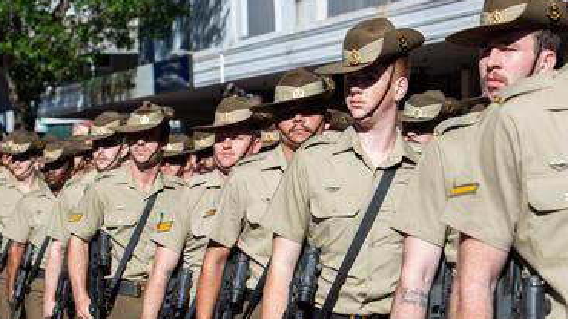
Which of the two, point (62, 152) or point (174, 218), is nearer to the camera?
point (174, 218)

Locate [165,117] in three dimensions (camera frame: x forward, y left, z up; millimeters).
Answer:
(9485, 708, 251)

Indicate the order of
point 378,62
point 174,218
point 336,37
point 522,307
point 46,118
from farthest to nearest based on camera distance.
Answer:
point 46,118 → point 336,37 → point 174,218 → point 378,62 → point 522,307

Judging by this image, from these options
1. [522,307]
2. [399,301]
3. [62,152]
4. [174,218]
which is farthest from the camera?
[62,152]

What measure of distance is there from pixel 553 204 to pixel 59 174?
29.5ft

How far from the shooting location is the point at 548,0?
565 centimetres

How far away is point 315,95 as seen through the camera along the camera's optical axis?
773 cm

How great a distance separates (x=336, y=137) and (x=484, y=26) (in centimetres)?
101

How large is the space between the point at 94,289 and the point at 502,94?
5.59 meters

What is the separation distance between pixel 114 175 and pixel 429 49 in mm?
10015

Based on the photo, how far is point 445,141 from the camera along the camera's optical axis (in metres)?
5.13

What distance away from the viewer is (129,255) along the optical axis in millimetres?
9338

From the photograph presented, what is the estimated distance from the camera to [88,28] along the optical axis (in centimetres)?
2822

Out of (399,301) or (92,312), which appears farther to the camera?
(92,312)

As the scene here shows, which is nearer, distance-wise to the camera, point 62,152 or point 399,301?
point 399,301

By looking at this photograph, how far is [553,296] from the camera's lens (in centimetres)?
398

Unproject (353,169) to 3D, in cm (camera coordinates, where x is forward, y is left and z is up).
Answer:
(626, -27, -4)

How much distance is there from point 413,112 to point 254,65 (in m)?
15.9

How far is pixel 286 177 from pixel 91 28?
22.4m

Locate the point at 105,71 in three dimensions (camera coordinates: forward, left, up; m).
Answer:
(43.13, 4.83, 2.38)

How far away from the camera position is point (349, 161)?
629 centimetres

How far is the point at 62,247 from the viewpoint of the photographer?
10.2 meters

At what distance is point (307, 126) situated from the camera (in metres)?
7.74
